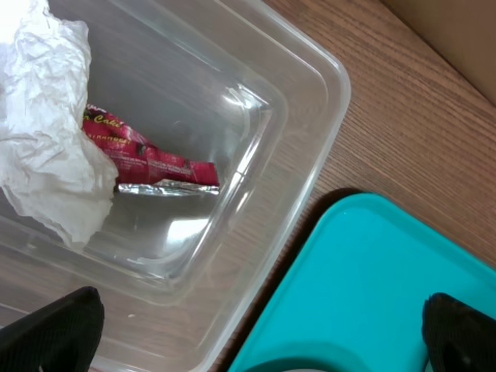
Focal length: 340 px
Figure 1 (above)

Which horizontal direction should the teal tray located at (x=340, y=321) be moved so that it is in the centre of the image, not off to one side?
left
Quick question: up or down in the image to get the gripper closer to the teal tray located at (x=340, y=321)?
down
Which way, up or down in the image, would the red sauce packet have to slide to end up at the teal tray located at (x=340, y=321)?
down
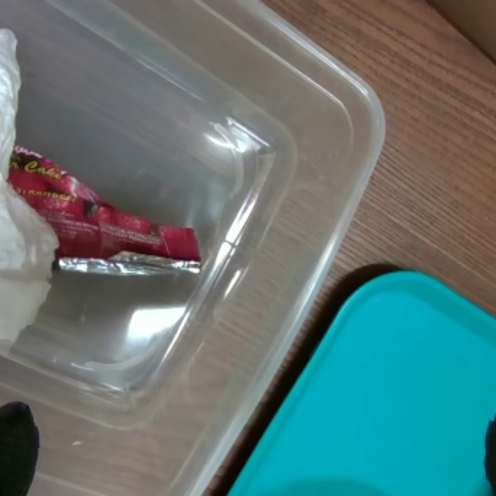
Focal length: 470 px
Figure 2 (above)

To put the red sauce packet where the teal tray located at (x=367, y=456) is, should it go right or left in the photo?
right
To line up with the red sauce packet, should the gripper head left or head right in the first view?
left
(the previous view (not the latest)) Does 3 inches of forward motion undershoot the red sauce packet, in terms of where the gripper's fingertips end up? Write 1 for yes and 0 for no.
1
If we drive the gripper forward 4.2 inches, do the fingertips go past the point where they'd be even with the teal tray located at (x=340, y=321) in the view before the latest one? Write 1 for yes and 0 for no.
0
